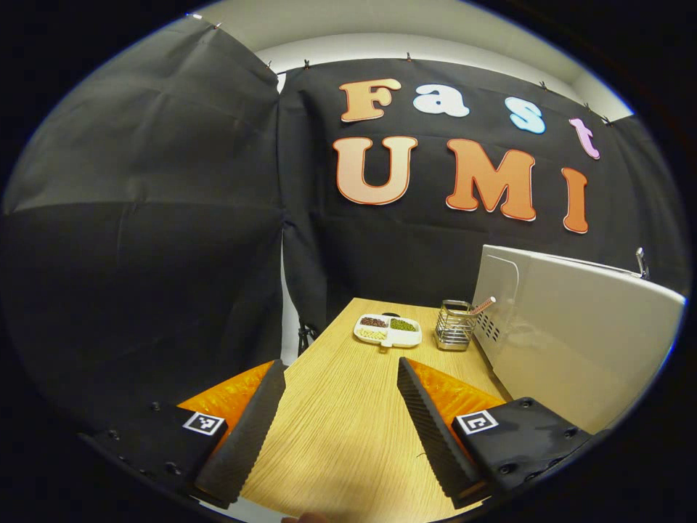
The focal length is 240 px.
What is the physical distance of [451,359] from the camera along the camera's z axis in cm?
41.8

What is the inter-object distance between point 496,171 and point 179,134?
104.8 cm

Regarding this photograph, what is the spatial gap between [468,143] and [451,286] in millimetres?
632

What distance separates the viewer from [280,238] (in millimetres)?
932

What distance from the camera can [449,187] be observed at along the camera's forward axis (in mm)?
752

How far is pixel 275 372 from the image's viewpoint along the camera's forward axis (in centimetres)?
12.5

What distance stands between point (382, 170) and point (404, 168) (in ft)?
0.271

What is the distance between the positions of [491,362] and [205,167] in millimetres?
891

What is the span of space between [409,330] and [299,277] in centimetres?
60.4

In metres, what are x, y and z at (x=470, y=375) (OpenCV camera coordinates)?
(0.236, 0.245, 0.350)

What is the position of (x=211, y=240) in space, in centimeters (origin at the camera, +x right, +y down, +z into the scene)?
(-38.8, -7.1, 57.8)

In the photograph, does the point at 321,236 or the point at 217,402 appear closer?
the point at 217,402

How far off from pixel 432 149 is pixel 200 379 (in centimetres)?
120.8

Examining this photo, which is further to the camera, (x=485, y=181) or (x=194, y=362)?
(x=485, y=181)

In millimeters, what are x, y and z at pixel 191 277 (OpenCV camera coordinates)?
(-419, 48, 518)

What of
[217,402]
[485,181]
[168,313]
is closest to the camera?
[217,402]

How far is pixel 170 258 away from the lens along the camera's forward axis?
44.7 cm

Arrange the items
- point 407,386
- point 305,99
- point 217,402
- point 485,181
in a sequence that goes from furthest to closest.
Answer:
point 305,99 → point 485,181 → point 407,386 → point 217,402

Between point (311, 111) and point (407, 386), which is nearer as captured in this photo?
point (407, 386)

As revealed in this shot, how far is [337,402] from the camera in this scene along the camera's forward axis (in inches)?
10.78

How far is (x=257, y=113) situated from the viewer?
71.9 cm

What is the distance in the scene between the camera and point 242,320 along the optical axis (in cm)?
74.7

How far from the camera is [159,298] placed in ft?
1.385
